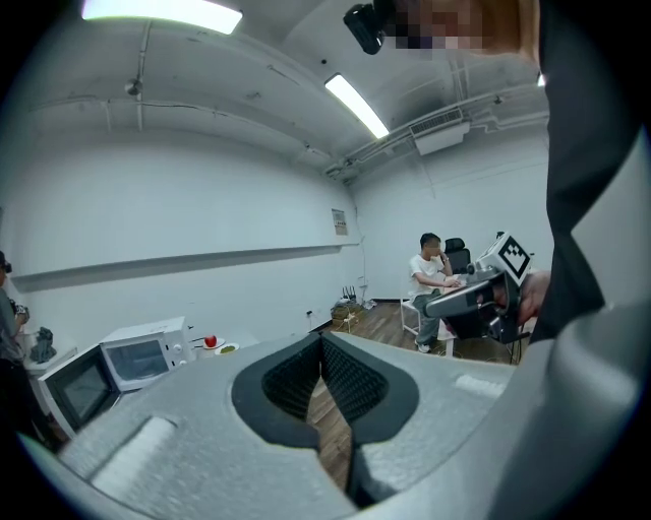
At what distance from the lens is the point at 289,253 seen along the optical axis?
7.681ft

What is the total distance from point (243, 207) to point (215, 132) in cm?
119.6

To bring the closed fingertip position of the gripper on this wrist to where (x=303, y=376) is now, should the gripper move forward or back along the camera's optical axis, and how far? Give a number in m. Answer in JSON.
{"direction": "back", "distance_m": 0.028}

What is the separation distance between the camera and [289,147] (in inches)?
87.32

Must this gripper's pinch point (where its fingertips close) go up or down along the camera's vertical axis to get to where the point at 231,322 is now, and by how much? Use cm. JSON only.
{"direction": "down", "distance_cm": 71.0}

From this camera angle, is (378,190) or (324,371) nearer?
(324,371)

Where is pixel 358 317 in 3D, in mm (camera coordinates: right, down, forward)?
(670, 1104, 2722)

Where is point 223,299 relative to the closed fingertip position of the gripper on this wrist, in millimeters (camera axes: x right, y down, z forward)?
(-1162, 422, 1471)

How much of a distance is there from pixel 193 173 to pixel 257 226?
3.412 ft

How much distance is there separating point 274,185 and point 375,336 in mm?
2712

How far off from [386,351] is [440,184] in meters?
3.577

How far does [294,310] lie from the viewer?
2.264 metres

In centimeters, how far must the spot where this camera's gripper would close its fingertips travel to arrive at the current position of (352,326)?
272.8

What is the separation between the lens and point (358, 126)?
2.152 m

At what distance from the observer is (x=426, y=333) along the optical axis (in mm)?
1444

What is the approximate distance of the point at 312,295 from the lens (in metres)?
2.561

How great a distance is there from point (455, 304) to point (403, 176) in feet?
11.880

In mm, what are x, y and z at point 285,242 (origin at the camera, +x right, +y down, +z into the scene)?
(-539, -235, 2183)

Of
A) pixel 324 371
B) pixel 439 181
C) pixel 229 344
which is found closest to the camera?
pixel 324 371

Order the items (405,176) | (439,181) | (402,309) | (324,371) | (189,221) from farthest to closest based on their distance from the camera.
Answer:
(405,176)
(439,181)
(402,309)
(189,221)
(324,371)

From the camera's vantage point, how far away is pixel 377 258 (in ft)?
11.101

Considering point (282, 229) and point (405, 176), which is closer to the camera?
point (282, 229)

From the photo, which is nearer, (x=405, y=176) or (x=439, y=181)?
(x=439, y=181)

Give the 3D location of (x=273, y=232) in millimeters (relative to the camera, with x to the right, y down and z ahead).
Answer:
(-682, -365, 2052)

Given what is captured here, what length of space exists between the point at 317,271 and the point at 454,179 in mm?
3167

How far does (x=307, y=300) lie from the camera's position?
8.104 feet

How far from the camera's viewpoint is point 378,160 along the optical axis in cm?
314.3
